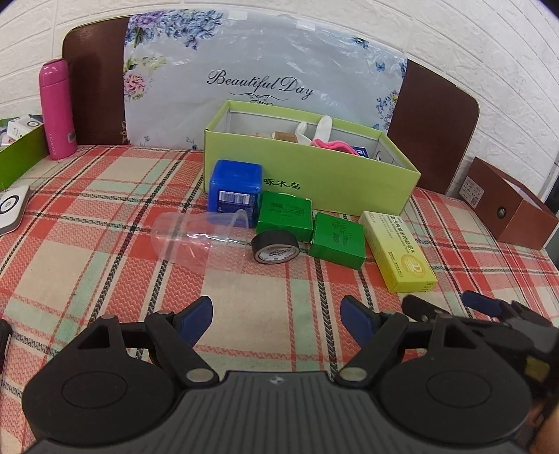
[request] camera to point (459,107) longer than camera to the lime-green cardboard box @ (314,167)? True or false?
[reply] true
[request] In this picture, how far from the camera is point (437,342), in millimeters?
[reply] 69
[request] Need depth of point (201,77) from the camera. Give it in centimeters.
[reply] 35.6
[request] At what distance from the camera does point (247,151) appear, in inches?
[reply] 11.3
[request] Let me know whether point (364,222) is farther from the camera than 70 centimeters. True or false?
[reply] false
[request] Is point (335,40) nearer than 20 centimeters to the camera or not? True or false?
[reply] false
